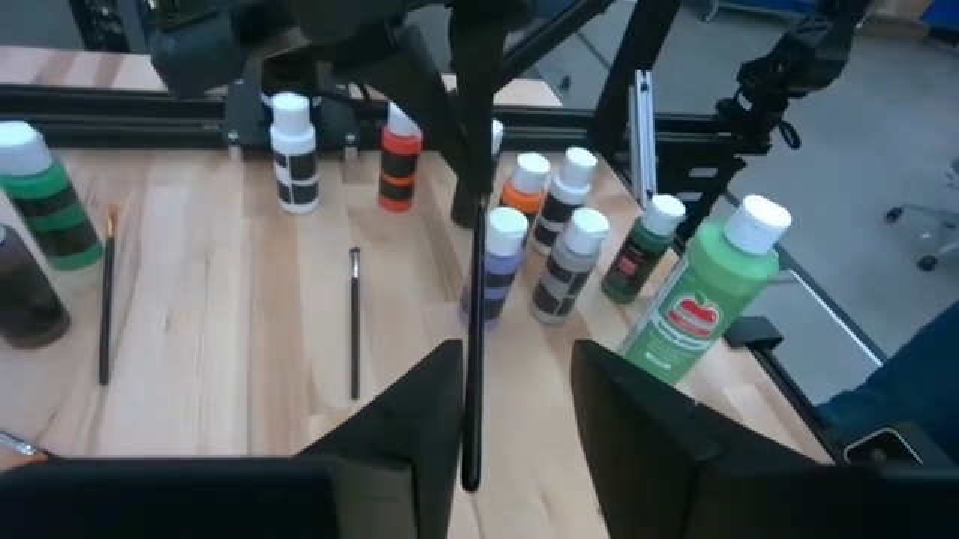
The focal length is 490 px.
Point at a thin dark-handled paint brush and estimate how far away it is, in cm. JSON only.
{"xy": [111, 207], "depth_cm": 39.0}
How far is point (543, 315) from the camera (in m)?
0.39
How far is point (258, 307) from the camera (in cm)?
35.2
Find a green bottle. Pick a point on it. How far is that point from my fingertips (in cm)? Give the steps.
Where the fingertips would meet: at (527, 359), depth: about 11.0 cm
Green bottle: at (721, 276), depth: about 27.7 cm
Ahead = object depth - fingertip depth = 27.7 - 11.0 = 16.7 cm
Right of the fingertips: about 12.7 cm
Down from the fingertips: about -1.8 cm
Straight-line distance = sqrt(ahead^2 + right^2 + down^2) = sqrt(16.7^2 + 12.7^2 + (-1.8)^2) = 21.1 cm
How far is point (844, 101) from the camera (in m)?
3.58
